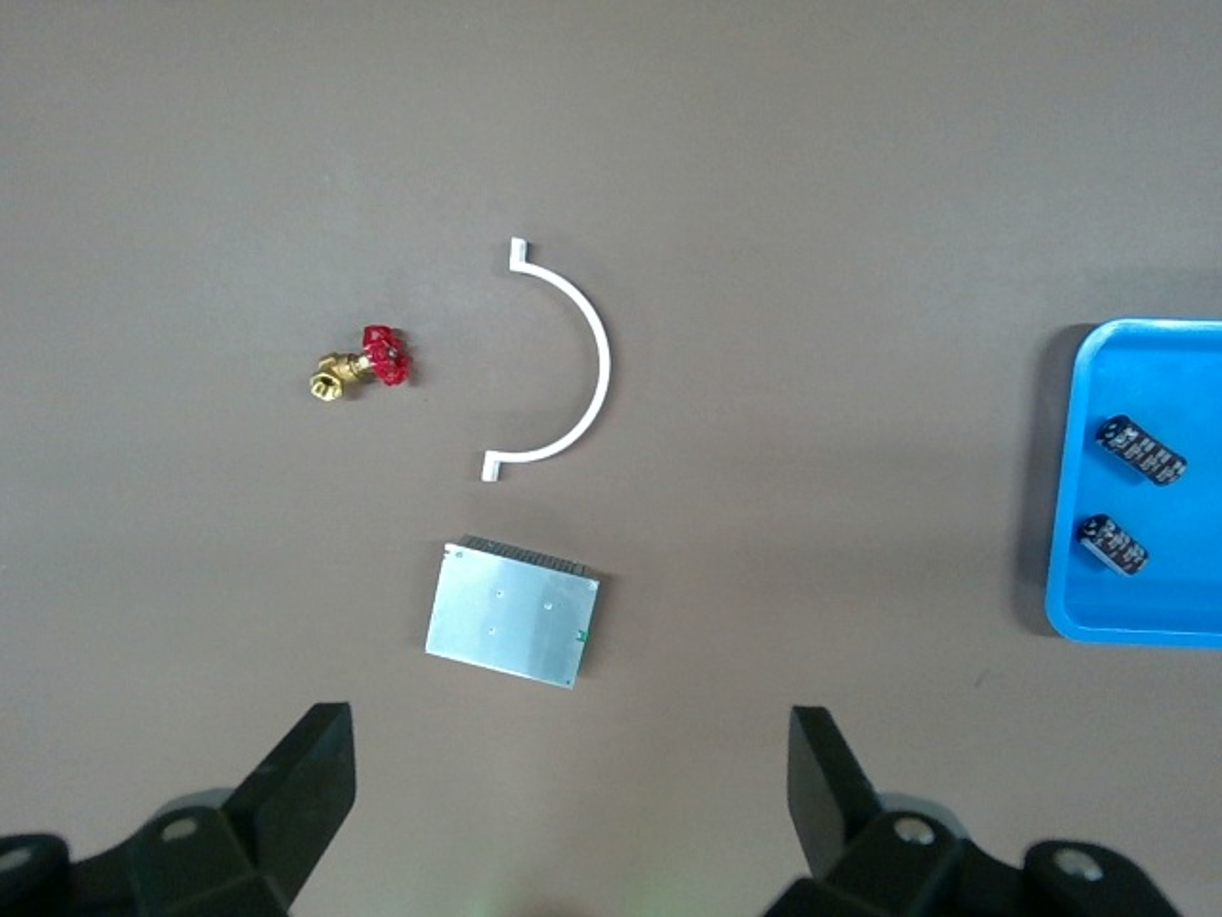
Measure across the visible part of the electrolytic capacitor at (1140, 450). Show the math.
Real size ≈ 6.8 cm
Edge pixels: (1104, 424), (1177, 476)
Apparent size = √((1177 - 1104)² + (476 - 424)²) = 90 px
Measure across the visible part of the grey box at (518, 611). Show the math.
Real size ≈ 12.9 cm
Edge pixels: (438, 591), (588, 629)
Apparent size = √((588 - 438)² + (629 - 591)²) = 155 px
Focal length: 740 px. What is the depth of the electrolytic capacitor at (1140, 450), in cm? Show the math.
Distance from the camera = focal length · real size / apparent size = 740 · 6.8 / 90 = 55.9 cm
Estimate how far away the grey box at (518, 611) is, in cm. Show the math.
Distance from the camera = focal length · real size / apparent size = 740 · 12.9 / 155 = 61.6 cm
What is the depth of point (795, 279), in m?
0.599
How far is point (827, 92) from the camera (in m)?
0.576
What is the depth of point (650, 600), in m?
0.645
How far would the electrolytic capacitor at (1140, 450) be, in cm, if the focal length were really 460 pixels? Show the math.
Distance from the camera = focal length · real size / apparent size = 460 · 6.8 / 90 = 34.8 cm
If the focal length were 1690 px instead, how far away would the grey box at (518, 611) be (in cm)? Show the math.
Distance from the camera = focal length · real size / apparent size = 1690 · 12.9 / 155 = 140.7 cm
